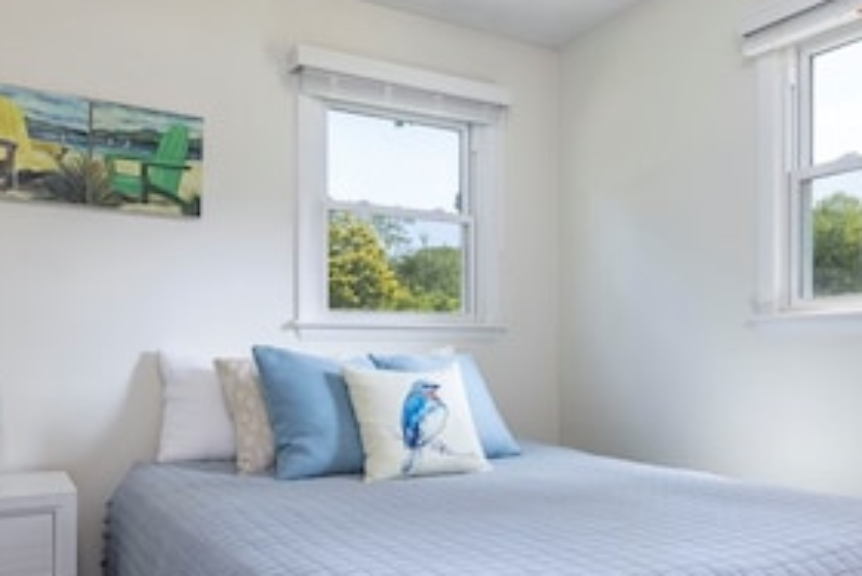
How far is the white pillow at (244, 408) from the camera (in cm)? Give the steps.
Endpoints: (231, 357), (258, 474)
Physical size ≈ 38.4 cm
Size in the image = √((258 − 231)² + (474 − 357)²) = 120 px
Focal length ≈ 810 px
Depth = focal length × physical size / size in the image = 810 × 38.4 / 120 = 259.2 cm
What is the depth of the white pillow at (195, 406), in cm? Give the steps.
Endpoints: (194, 352), (194, 462)
Physical size ≈ 36.7 cm
Size in the image = 462 − 352 = 110 px
Depth = focal length × physical size / size in the image = 810 × 36.7 / 110 = 270.2 cm
